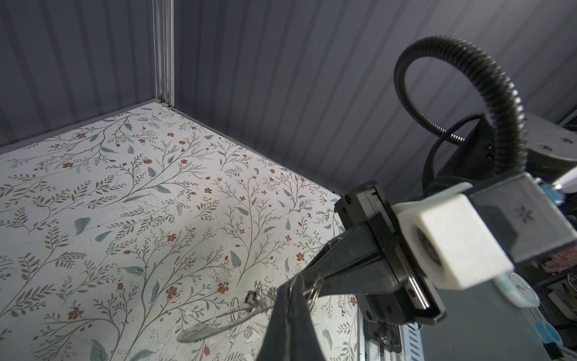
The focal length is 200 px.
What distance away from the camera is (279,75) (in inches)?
22.43

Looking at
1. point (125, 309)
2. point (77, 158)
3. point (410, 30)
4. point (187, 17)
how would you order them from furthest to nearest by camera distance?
point (187, 17) > point (410, 30) > point (77, 158) > point (125, 309)

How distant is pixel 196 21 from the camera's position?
0.561 meters

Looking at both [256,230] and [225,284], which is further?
[256,230]

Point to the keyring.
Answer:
(215, 323)

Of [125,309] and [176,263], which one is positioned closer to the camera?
[125,309]

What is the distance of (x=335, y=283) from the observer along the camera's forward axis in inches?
5.48

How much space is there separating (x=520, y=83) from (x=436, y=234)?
61.6 centimetres

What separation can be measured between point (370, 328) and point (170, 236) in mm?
394

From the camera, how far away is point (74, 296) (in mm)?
267

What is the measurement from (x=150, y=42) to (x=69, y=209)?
0.482 m

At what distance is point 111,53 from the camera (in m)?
0.498

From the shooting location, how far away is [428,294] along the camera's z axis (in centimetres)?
14.2

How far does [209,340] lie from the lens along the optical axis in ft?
0.934

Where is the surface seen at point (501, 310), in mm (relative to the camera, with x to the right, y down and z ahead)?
(563, 318, 533)

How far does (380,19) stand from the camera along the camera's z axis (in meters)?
0.450

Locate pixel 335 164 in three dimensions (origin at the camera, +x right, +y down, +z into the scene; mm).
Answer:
(152, -50, 661)

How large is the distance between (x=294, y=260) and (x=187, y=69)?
2.054 ft
